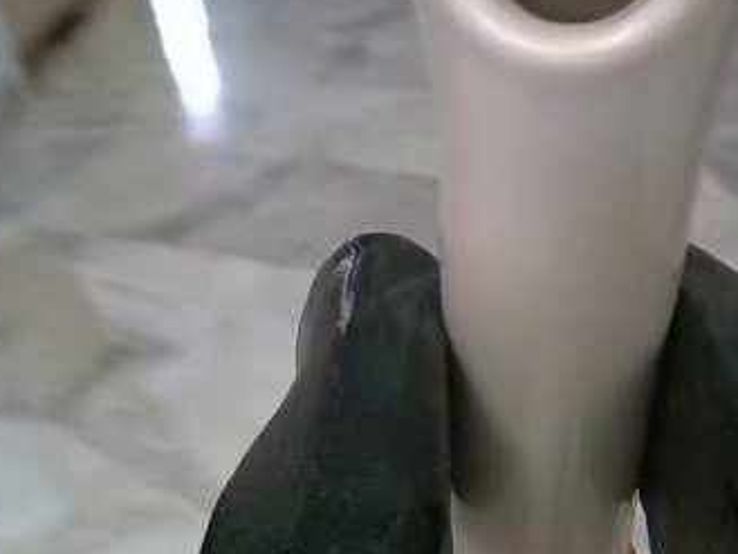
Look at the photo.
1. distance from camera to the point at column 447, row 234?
7.4 cm
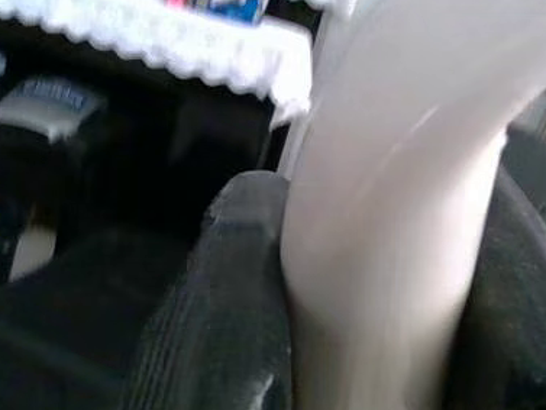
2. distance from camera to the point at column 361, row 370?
6.8 cm
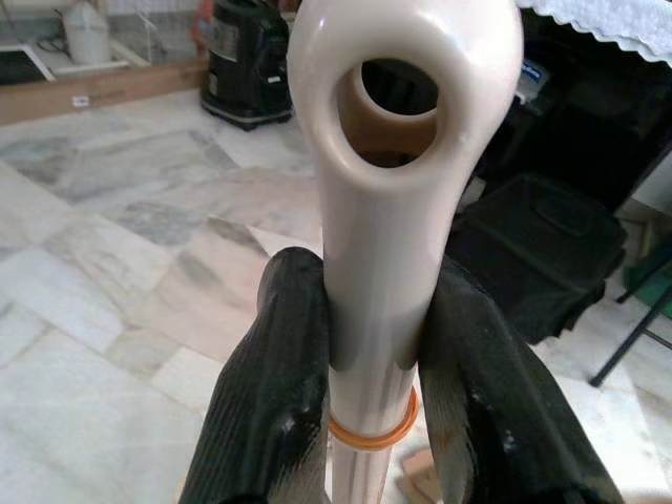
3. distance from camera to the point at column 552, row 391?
6.3 cm
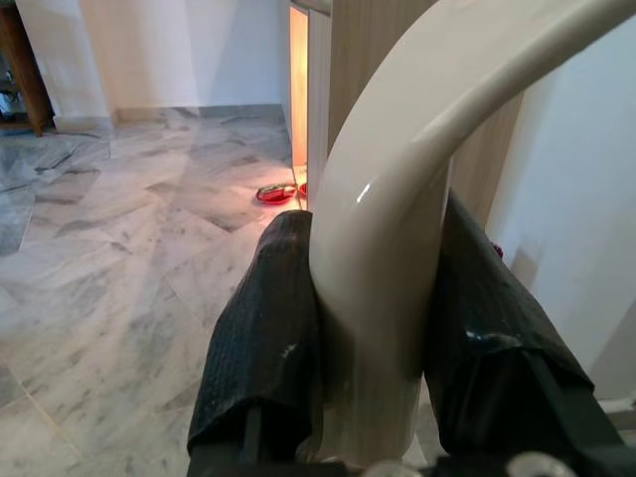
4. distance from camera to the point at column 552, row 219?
83.3 cm
